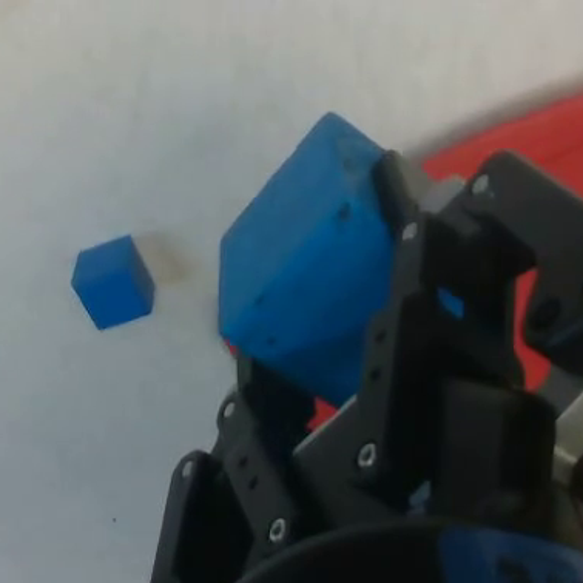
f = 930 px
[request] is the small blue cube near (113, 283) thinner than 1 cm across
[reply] no
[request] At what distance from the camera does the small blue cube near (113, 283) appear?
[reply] 43.2 cm
